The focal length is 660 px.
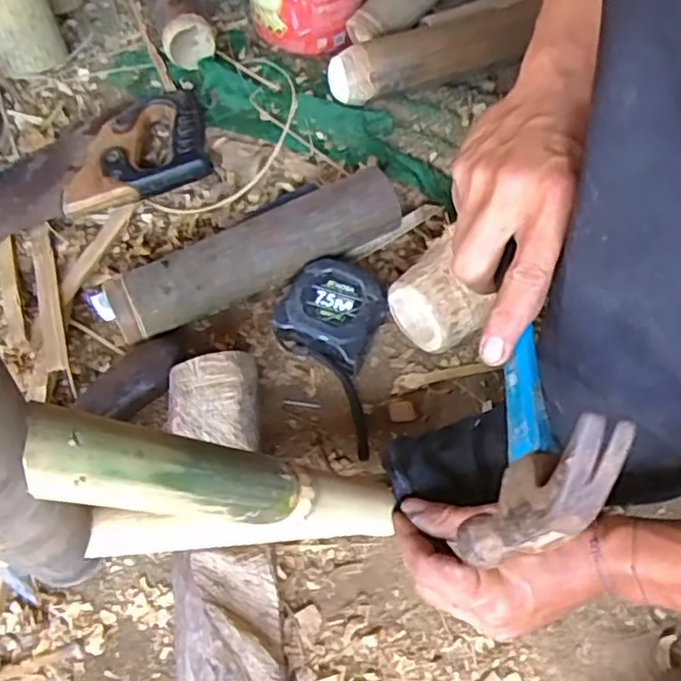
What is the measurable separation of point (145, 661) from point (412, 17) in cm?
67.5

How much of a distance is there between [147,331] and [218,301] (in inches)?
2.53

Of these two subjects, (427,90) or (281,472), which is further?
(427,90)

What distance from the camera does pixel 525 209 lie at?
1.125 feet

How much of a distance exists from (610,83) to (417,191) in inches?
15.51

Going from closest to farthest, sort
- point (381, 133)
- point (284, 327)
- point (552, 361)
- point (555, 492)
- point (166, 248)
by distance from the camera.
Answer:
1. point (555, 492)
2. point (552, 361)
3. point (284, 327)
4. point (166, 248)
5. point (381, 133)

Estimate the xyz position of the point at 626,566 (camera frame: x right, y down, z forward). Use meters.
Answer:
(0.148, 0.118, 0.351)

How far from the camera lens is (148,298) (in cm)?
53.1

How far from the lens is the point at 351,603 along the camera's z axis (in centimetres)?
47.2

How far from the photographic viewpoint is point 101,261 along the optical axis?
0.602 m

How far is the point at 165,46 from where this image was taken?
689 millimetres

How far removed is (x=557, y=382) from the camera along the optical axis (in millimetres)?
411

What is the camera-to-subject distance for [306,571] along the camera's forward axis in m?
0.483

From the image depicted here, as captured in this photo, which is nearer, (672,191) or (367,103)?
(672,191)

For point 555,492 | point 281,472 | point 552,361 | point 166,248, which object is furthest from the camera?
point 166,248

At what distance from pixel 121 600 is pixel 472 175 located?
373mm

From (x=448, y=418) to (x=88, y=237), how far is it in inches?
14.48

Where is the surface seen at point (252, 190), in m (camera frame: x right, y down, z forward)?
(-0.086, -0.143, 0.643)

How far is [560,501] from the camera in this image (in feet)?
0.877

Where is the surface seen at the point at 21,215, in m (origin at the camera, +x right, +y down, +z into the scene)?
(-0.301, -0.117, 0.611)

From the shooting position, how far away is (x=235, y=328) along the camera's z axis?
0.583 m

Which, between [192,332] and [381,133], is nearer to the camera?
[192,332]

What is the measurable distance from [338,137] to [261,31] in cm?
17.7
